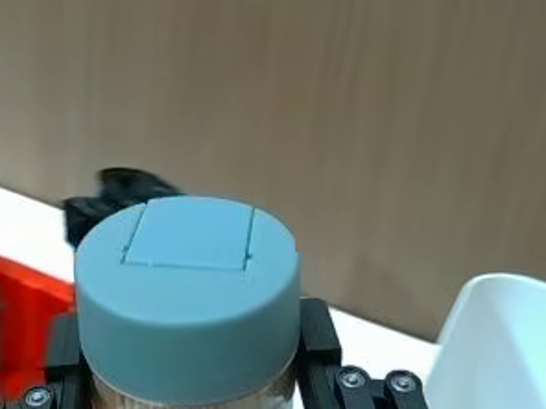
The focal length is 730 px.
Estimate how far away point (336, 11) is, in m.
0.461
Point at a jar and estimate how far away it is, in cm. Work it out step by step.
Location: (187, 280)
Opposite edges: (84, 351), (297, 332)
Span in pixels = √((297 - 84)² + (351 - 332)²) = 214 px
Actual span ≈ 4.1 cm
Distance from the camera = focal length × actual span / span in pixels = 730 × 4.1 / 214 = 14.0 cm
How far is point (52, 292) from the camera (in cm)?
41.6
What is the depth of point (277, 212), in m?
0.531
